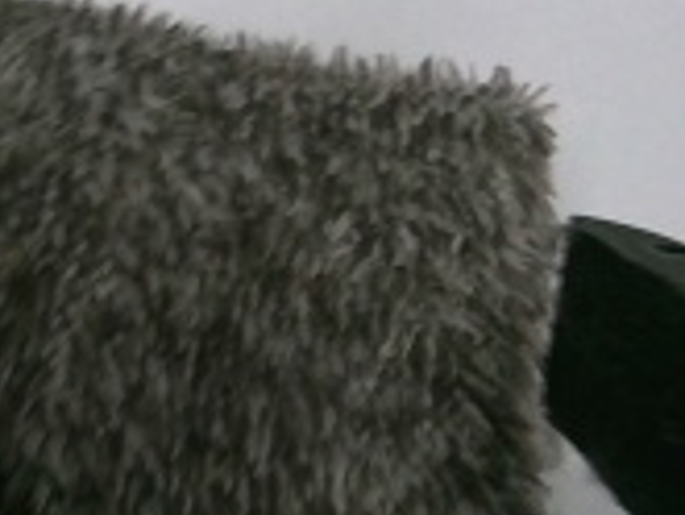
Estimate, in the real 3D scene, the distance from the point at (151, 26) to the pouch seen at (205, 338).
1. 62 millimetres
2. 109 millimetres
=> 1. 62 millimetres
Work out how far the pouch seen at (205, 338) is from the camera's viewpoint.
1. 23 millimetres
2. 51 millimetres
3. 238 millimetres
4. 110 millimetres
=> 4. 110 millimetres
In terms of depth, which comes first from the camera: the point at (151, 26) or the point at (230, 442)?
1. the point at (230, 442)
2. the point at (151, 26)
=> 1. the point at (230, 442)
Taking depth into account, what's the distance between the point at (288, 392) and the point at (309, 118)?
1. 21 millimetres
2. 45 millimetres
3. 10 millimetres
=> 2. 45 millimetres
Work out how far the point at (242, 176) is from the camera's viewpoint.
1. 67 millimetres
2. 125 millimetres
3. 36 millimetres
=> 2. 125 millimetres
what is the distance from camera to the point at (309, 118) minus the distance to the point at (288, 392)
1. 26 millimetres
2. 13 millimetres
3. 51 millimetres
4. 103 millimetres
=> 1. 26 millimetres
